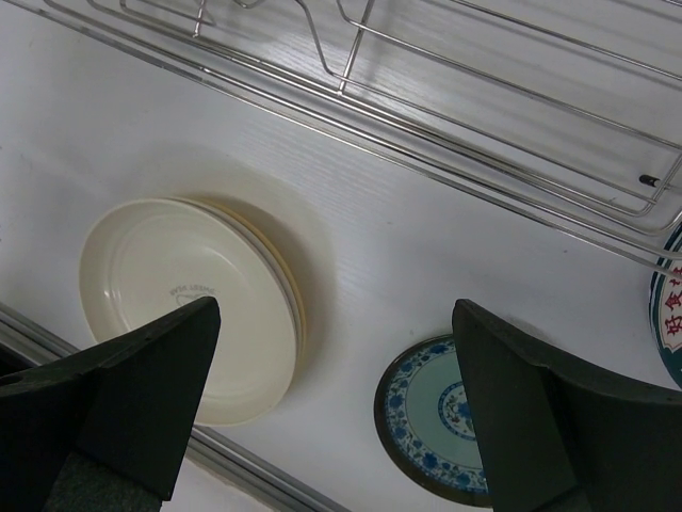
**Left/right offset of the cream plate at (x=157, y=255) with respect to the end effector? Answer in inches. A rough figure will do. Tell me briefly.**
6 inches left to line up with the cream plate at (x=157, y=255).

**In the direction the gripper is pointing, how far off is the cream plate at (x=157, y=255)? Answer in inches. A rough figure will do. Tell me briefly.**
I'd say 5 inches.

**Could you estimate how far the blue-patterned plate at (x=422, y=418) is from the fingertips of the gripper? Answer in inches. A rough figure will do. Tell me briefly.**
Estimated at 9 inches.

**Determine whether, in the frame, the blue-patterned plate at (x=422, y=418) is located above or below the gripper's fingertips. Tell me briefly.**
The blue-patterned plate at (x=422, y=418) appears below the gripper's fingertips in the frame.

